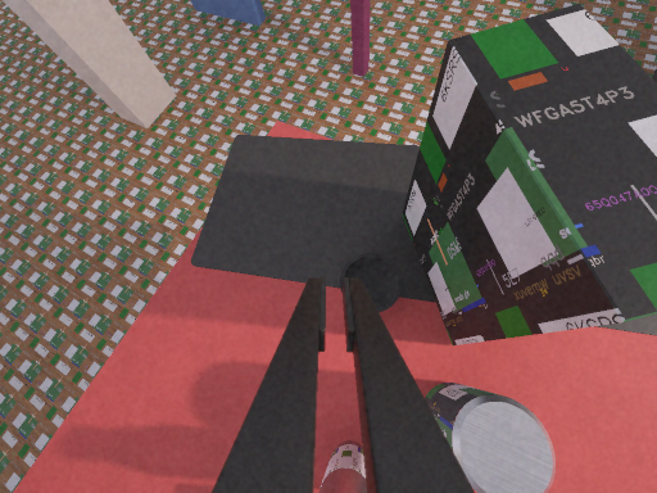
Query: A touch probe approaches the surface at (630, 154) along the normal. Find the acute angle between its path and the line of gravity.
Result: 0 deg
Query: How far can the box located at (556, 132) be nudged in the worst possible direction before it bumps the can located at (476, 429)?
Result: 1.5 in
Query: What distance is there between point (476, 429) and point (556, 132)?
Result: 7.6 in
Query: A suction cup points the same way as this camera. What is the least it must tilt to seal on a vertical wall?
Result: 68 deg
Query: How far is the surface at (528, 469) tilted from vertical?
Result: 90 deg
